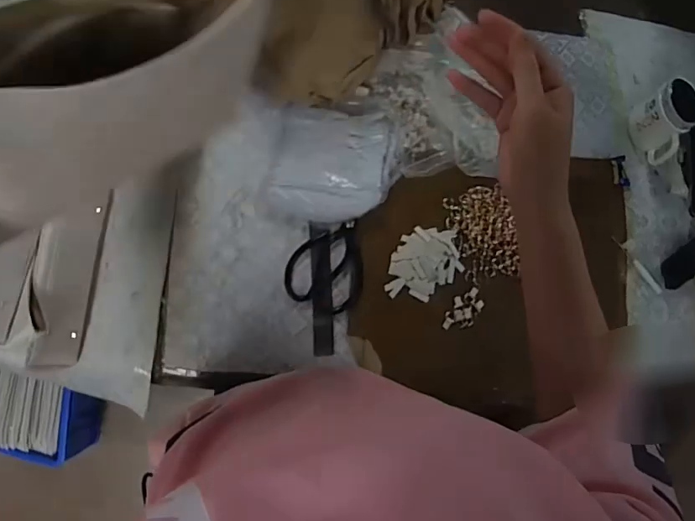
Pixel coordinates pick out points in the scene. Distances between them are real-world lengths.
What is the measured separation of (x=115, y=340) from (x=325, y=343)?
294mm

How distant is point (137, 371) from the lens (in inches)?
26.76

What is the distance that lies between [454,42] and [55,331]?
586 mm

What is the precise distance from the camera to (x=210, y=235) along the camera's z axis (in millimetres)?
712

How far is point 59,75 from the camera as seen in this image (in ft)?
1.16

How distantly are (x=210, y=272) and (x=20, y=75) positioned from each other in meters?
0.42

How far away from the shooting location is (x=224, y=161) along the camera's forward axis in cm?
72.4

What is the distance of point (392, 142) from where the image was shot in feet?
2.36

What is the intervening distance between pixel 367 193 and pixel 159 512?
50.9cm

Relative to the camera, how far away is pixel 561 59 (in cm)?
80.0

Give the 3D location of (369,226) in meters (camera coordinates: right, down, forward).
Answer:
(0.032, -0.046, 0.727)

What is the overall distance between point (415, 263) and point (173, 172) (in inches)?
14.59

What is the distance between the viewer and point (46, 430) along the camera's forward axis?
1117 millimetres

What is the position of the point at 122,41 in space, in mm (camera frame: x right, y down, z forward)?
(-179, -181, 369)

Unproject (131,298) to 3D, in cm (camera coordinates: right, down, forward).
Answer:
(-29.9, 5.8, 68.1)

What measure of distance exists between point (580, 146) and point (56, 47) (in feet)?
2.59

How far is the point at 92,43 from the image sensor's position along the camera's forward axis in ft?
1.15

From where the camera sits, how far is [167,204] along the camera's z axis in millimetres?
703
